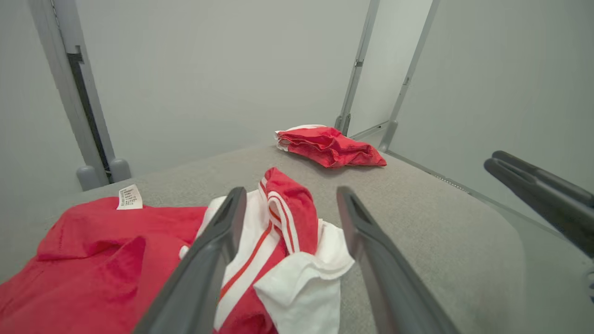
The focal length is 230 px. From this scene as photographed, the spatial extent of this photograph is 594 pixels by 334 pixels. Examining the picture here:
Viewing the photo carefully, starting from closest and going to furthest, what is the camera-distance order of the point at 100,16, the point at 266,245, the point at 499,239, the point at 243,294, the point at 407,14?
1. the point at 243,294
2. the point at 266,245
3. the point at 499,239
4. the point at 100,16
5. the point at 407,14

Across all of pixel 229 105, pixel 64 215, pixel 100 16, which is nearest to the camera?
pixel 64 215

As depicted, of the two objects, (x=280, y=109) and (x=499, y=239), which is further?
(x=280, y=109)

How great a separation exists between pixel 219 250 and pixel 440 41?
3.884 ft

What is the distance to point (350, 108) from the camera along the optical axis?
3.880ft

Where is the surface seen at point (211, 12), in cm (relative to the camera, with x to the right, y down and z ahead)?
(-21.9, -41.5, 55.6)

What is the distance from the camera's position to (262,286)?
0.443 feet

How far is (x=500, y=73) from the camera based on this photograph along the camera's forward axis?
0.793 meters

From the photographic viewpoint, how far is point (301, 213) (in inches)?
7.34

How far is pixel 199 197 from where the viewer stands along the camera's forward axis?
306 mm

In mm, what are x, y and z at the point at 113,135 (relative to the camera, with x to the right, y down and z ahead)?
(-457, -103, 544)

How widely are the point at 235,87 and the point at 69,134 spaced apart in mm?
430

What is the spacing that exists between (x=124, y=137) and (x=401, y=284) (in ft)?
2.295

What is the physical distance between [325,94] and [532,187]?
36.63 inches

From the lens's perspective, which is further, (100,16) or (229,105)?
(229,105)

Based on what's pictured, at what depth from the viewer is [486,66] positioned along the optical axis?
32.23 inches

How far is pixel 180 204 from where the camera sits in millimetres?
287

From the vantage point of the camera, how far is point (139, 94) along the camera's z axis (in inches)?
21.18

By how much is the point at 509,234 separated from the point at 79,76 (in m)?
0.869

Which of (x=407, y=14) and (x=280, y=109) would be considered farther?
(x=407, y=14)

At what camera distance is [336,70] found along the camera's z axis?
0.966m

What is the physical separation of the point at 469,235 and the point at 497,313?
0.417 feet

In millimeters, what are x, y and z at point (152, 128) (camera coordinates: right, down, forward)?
(-389, -130, 597)
